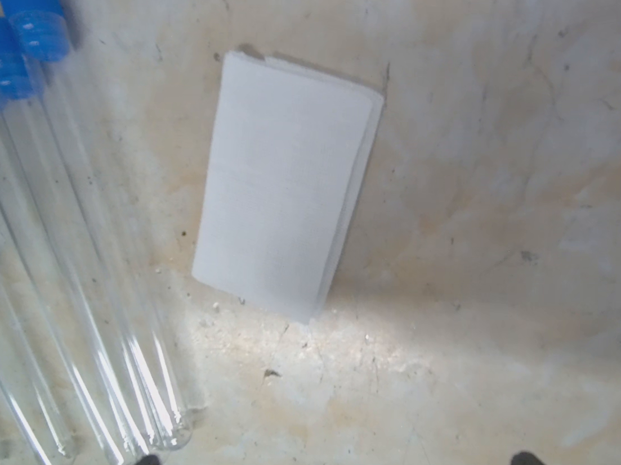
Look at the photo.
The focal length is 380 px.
The test tube seen at <39, 420> lies ahead of the gripper tips, along the gripper axis, by 5.6 centimetres.
The test tube seen at <39, 420> is positioned to the gripper's left.
